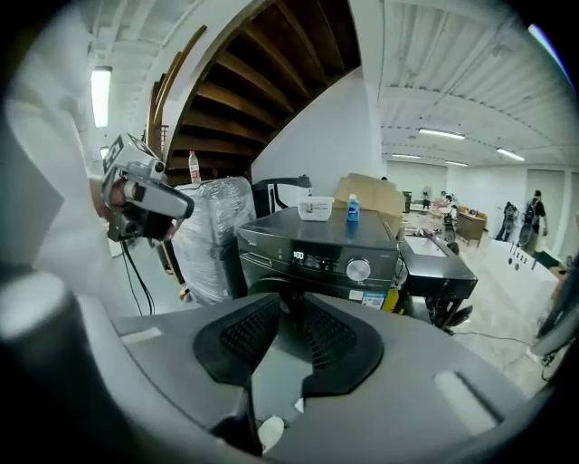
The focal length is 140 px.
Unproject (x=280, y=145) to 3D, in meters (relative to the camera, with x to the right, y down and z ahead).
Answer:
(-0.141, -1.145, 1.744)

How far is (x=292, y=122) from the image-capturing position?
1562 mm

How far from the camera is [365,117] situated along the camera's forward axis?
1224 millimetres

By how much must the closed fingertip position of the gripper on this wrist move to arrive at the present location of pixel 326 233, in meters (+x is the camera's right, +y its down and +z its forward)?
(0.128, -0.033, 0.340)

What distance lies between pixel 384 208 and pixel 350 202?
22.95 inches

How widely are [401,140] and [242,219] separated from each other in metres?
5.40

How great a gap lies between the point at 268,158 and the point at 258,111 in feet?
2.33

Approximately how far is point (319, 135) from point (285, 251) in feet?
5.46

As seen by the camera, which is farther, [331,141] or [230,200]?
[331,141]

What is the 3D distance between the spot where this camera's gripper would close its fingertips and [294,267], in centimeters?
34.4

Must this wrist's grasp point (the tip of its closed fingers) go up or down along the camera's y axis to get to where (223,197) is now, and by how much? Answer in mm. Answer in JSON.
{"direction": "up", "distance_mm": 242}

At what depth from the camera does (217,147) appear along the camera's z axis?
1337mm

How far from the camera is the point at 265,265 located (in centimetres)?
51.1

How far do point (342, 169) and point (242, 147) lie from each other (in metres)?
1.36

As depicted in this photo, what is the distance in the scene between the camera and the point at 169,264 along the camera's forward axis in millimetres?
1285

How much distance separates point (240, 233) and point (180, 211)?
430 millimetres

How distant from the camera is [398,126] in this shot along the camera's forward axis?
8.199 feet

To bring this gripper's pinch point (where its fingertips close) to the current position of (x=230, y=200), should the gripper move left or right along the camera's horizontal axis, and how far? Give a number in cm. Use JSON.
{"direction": "left", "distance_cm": 38.5}

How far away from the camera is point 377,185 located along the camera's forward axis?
102.9cm

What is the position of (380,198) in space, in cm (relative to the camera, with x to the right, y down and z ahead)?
(71.4, -22.4, 95.4)

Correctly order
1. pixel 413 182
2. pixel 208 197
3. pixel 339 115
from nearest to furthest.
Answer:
pixel 208 197 → pixel 339 115 → pixel 413 182

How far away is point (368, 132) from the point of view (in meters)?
1.30

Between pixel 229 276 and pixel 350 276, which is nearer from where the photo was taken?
pixel 350 276

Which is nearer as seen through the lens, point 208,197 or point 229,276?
point 208,197

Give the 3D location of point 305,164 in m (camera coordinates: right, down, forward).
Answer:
(0.202, -0.828, 1.704)

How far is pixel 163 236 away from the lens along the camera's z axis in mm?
163

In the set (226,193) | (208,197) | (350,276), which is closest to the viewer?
(350,276)
